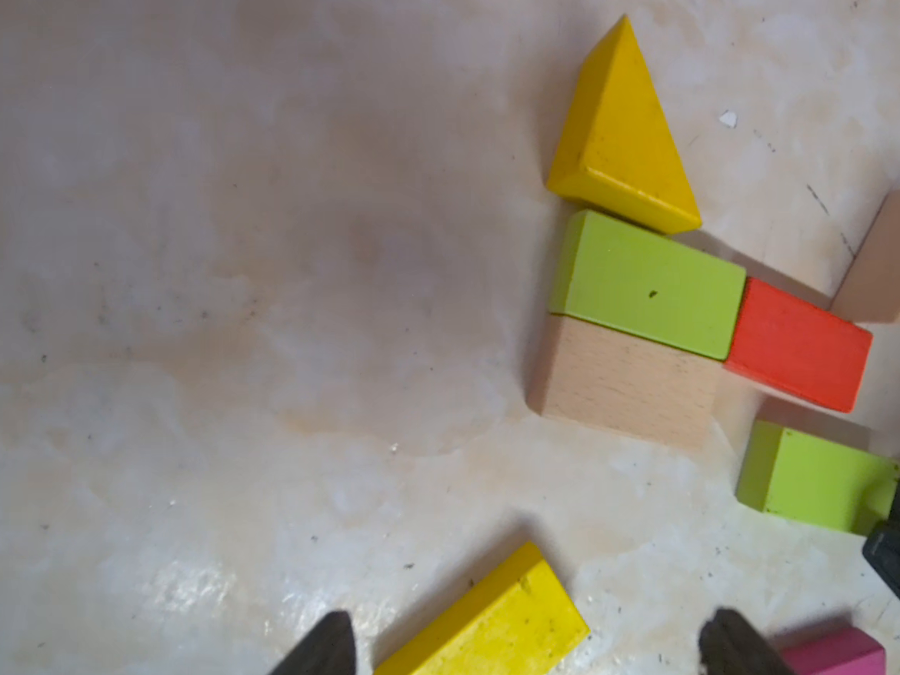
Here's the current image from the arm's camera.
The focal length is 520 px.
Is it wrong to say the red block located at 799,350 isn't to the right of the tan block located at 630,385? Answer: yes
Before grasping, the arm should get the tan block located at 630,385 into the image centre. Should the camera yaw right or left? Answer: right
